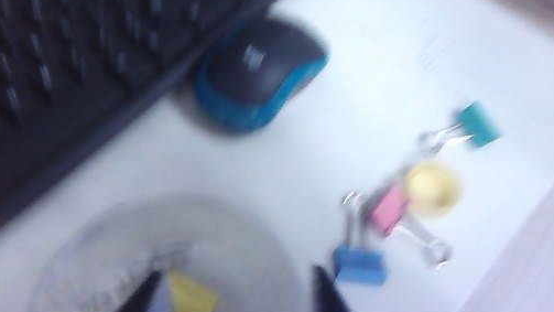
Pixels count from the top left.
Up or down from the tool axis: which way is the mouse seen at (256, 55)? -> Down.
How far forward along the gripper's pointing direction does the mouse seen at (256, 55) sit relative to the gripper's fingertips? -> 19.2 centimeters.
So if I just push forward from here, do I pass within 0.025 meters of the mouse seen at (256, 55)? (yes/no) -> No.
